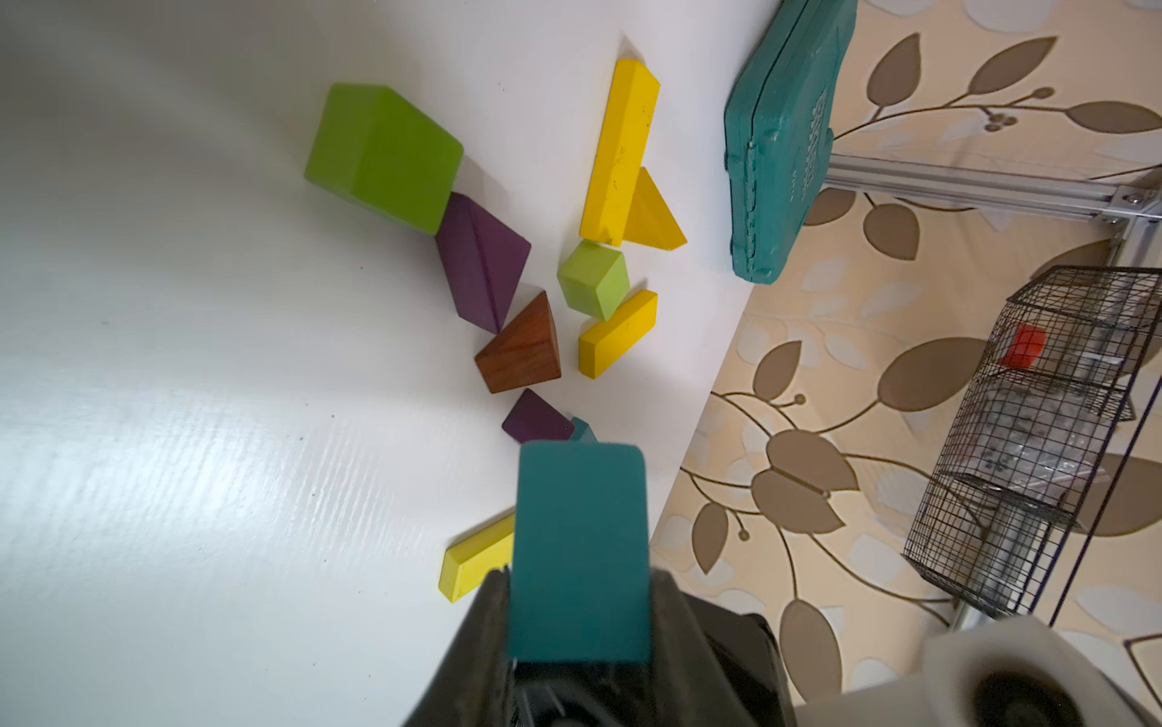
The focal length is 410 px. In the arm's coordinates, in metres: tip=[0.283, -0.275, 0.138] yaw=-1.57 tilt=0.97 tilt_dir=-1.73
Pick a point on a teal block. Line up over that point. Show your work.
Teal block: at (578, 589)
Going straight down, the gripper lands at: (313, 396)
Gap right in the image ≈ -0.006 m (measured parallel to the ground, though from here the point appears right of the landing spot)
Gap up in the image ≈ 0.014 m (measured parallel to the ground, though from here the point appears below the landing spot)
Image right, in the arm's axes = (cos(yaw), sin(yaw)) = (cos(-1.57), sin(-1.57)) = (0.001, -1.000)
Image up, in the arm's axes = (-sin(yaw), cos(yaw)) = (1.000, 0.001)
Move = gap right × image right + gap up × image up = -0.006 × (0.001, -1.000) + 0.014 × (1.000, 0.001) = (0.014, 0.006) m
Target = tip + move = (0.283, -0.275) + (0.014, 0.006) = (0.297, -0.269) m
Distance to move = √(0.014² + 0.006²) = 0.015 m
Lined up to begin with (within 0.02 m)? 0.015 < 0.02, so yes
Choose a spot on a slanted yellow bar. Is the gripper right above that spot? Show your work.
Slanted yellow bar: at (610, 337)
Going straight down, the gripper lands at: (313, 396)
Gap right in the image ≈ 0.180 m
Gap up in the image ≈ -0.057 m (measured parallel to the ground, though from here the point appears above the landing spot)
Image right, in the arm's axes = (cos(yaw), sin(yaw)) = (cos(-1.57), sin(-1.57)) = (0.001, -1.000)
Image up, in the arm's axes = (-sin(yaw), cos(yaw)) = (1.000, 0.001)
Move = gap right × image right + gap up × image up = 0.180 × (0.001, -1.000) + (-0.057) × (1.000, 0.001) = (-0.057, -0.180) m
Target = tip + move = (0.283, -0.275) + (-0.057, -0.180) = (0.226, -0.455) m
Distance to move = √((-0.057)² + (-0.180)²) = 0.189 m
Lined up (within 0.02 m)? 0.189 ≥ 0.02, so no
